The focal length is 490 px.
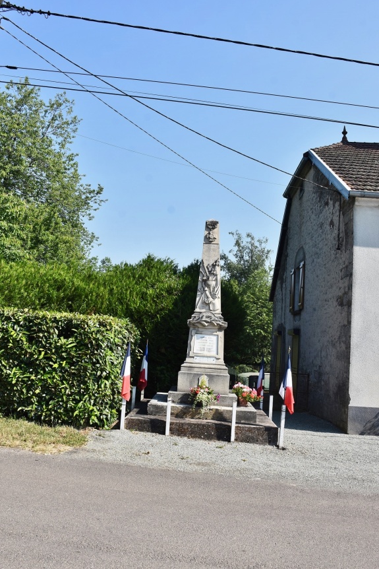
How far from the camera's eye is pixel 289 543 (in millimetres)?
4462

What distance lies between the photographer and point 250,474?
23.4 feet

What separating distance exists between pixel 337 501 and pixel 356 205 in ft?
25.4

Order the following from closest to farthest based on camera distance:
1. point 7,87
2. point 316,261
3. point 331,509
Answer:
point 331,509 → point 316,261 → point 7,87

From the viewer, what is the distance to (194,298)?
14.6 m

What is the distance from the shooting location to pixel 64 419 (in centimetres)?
921

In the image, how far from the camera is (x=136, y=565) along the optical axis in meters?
3.78

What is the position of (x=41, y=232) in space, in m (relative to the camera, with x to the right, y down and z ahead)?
(-6.98, -2.46, 22.89)

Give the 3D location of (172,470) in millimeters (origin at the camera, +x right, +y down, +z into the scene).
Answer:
(-251, 2718, 7128)

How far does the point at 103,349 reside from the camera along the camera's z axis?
9.25 metres

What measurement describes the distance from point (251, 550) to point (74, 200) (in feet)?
89.1

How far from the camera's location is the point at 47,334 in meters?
9.28

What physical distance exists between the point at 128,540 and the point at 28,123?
2600 centimetres

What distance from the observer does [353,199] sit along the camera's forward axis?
11.9 meters

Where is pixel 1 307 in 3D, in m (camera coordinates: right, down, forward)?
(-4.18, 0.51, 10.81)

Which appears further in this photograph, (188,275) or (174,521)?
(188,275)

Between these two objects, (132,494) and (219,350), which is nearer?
(132,494)

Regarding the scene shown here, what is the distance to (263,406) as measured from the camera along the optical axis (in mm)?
16334

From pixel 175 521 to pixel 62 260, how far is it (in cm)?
2086

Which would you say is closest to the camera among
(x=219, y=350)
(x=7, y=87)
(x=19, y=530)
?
(x=19, y=530)

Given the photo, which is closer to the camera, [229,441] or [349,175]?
[229,441]

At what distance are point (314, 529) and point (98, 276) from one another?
11506 millimetres

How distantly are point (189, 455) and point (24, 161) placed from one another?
67.6 ft
